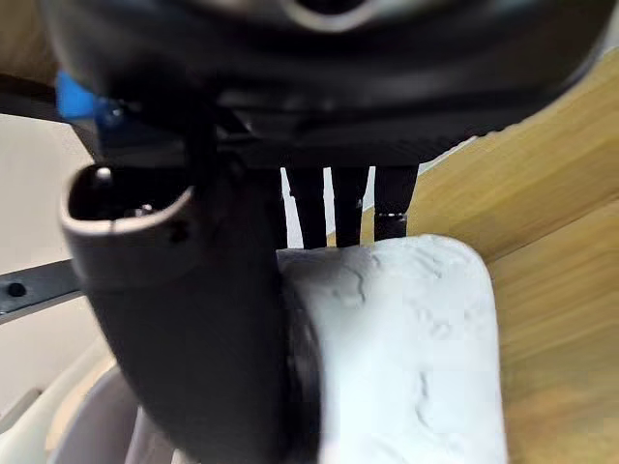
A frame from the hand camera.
Operator: Can you tell how far point (349, 329) is from the camera?
Robot: 7.8 cm
Operator: How far is point (269, 152) from me, looking through this camera?
Robot: 6.8 cm
Operator: depth from camera for point (385, 391)
Robot: 7.2 cm
Operator: So how far away from us is point (493, 288) in this picture?
Robot: 15.2 cm
Operator: how much farther is point (415, 305) compared to point (382, 46)
Robot: 4.0 cm
Operator: distance camera point (171, 358)
Robot: 5.5 cm
